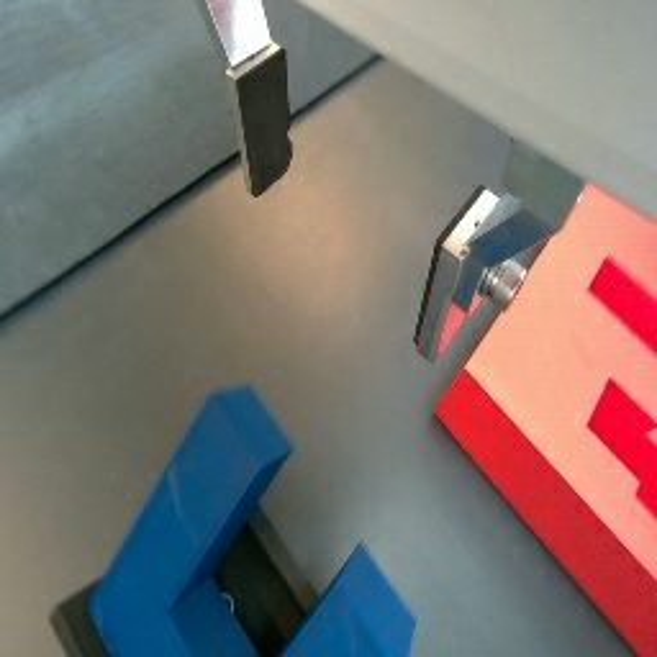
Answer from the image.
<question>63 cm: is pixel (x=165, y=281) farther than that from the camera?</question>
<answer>no</answer>
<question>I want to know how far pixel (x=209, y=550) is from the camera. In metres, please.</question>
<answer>roughly 0.155 m</answer>
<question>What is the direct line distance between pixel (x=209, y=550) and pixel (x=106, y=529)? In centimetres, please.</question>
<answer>roughly 9.6 cm</answer>
